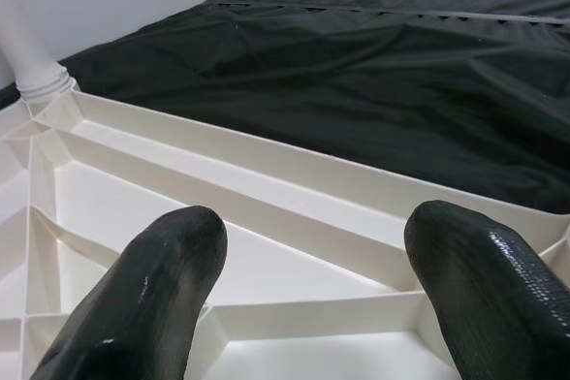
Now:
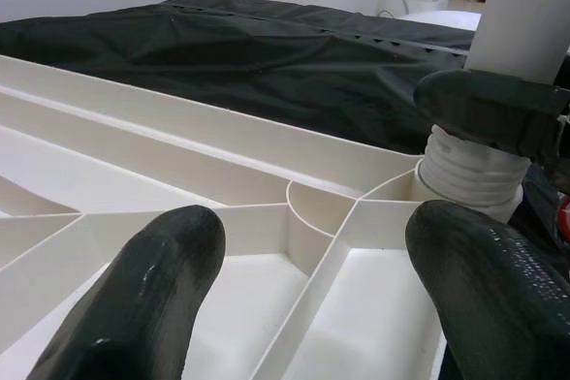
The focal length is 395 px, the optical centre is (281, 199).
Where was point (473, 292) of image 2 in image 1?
on the gripper
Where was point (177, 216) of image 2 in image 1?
on the gripper
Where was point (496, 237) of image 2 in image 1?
on the gripper
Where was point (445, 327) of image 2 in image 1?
on the gripper
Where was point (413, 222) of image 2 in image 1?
on the gripper
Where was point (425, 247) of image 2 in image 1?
on the gripper
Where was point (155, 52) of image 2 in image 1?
[227, 64]
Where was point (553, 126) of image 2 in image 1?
out of view
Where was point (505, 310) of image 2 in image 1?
on the gripper
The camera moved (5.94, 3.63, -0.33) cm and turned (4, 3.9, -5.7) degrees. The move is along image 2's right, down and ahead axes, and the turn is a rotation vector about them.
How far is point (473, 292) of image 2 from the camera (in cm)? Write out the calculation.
Match in image 1: it moves with the camera, so can't triangulate
Depth ≈ 7.0 cm
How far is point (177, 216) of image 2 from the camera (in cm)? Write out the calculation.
Match in image 1: it moves with the camera, so can't triangulate
Depth ≈ 8.8 cm
